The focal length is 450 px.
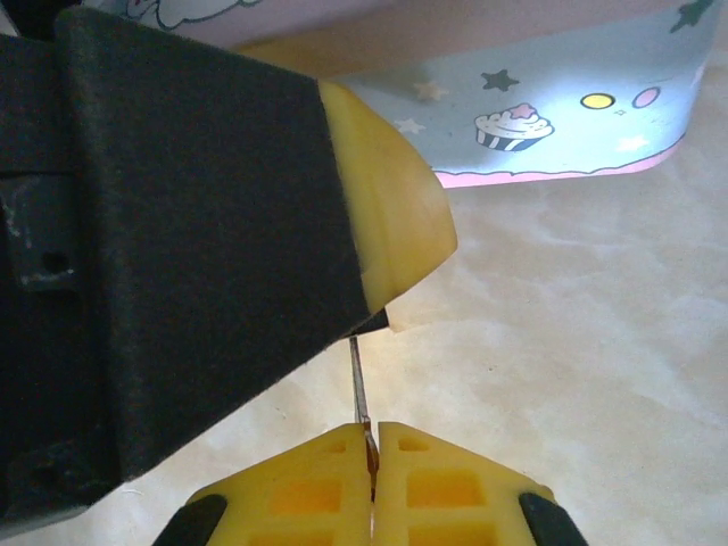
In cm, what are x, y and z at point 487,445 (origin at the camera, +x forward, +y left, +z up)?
(12.3, -3.4, -4.6)

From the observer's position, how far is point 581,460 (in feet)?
0.370

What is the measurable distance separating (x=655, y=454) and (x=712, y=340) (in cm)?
3.1

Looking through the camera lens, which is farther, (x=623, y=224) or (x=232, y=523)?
(x=623, y=224)

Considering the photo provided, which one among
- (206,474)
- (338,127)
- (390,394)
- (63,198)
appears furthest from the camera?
(206,474)

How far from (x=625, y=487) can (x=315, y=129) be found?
0.110m

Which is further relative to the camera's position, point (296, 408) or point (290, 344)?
point (296, 408)

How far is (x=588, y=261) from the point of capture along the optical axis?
122 millimetres

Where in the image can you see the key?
(357, 381)

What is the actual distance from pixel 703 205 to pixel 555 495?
0.274 ft

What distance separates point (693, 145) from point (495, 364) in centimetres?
7.9

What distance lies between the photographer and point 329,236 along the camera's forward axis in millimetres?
70

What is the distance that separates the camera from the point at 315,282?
0.066m

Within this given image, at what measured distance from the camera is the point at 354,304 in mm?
72

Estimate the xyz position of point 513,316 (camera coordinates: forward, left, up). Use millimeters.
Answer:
(127, -42, -11)

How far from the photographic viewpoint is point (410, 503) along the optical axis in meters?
0.067

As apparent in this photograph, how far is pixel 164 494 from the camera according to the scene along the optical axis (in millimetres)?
164

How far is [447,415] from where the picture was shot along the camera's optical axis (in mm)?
129
